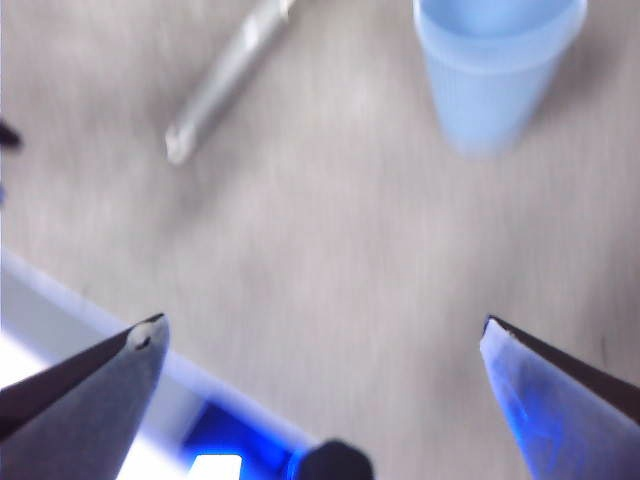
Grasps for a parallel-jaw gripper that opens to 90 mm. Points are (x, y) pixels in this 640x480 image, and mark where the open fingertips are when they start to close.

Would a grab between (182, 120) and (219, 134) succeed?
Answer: No

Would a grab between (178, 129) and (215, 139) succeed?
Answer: No

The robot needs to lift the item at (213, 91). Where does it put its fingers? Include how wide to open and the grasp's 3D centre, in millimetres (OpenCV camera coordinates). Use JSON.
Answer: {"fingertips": [[211, 61], [251, 80]], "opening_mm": 48, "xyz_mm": [-83, -144, 388]}

